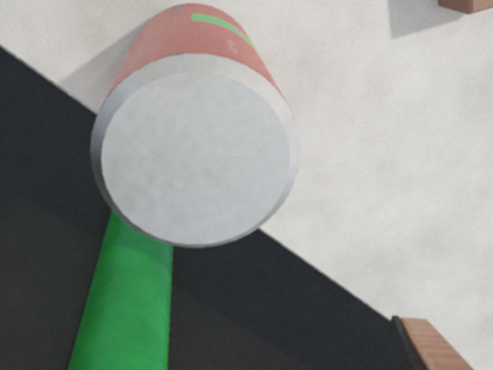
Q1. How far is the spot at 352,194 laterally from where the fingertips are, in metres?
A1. right by 0.091 metres

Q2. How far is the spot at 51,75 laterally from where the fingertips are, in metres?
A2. left by 0.081 metres

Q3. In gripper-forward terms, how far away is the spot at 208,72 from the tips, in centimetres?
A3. roughly 6.2 centimetres

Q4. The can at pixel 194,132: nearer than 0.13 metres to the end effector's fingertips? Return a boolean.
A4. true

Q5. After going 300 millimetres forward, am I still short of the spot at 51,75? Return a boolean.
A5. false

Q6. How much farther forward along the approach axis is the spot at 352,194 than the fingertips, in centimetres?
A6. roughly 18.8 centimetres

